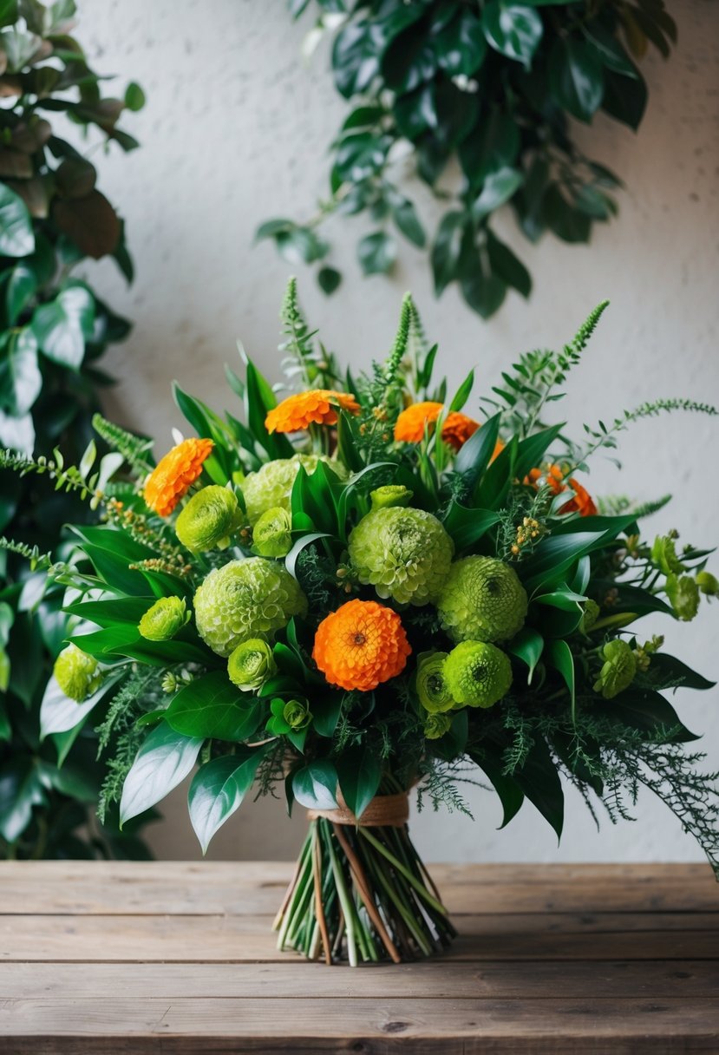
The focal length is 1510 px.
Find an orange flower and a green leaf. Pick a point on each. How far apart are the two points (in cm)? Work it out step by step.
Orange flower: at (361, 645), depth ≈ 85.3 cm
Green leaf: at (220, 790), depth ≈ 88.9 cm
Gap in the image plane ≈ 12.1 cm
Depth gap = 88.9 − 85.3 = 3.6 cm
Straight-line distance = √(gap in the image plane² + depth gap²) = √(12.1² + 3.6²) = 12.6 cm
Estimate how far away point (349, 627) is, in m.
0.858
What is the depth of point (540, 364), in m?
0.954
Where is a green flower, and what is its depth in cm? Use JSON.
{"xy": [245, 602], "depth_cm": 86.5}
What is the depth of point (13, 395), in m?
1.327
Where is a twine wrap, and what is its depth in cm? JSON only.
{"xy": [371, 815], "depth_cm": 95.7}
